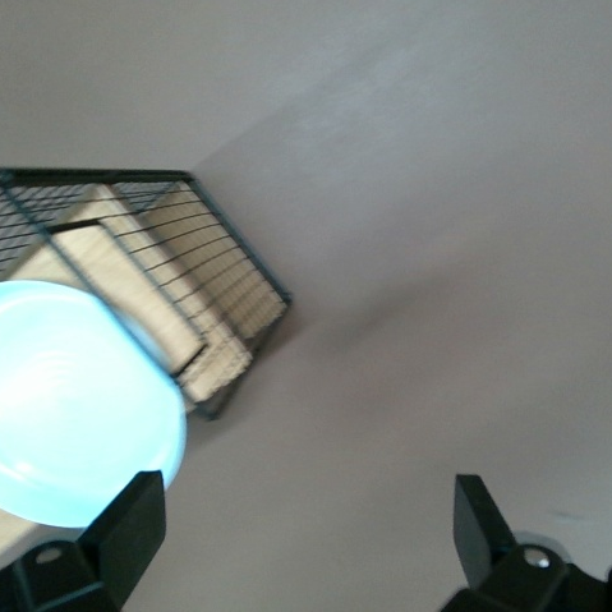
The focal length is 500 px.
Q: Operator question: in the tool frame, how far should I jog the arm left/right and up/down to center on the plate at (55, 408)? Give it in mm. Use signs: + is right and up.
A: [-187, -29]
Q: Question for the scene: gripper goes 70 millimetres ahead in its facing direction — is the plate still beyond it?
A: Yes.
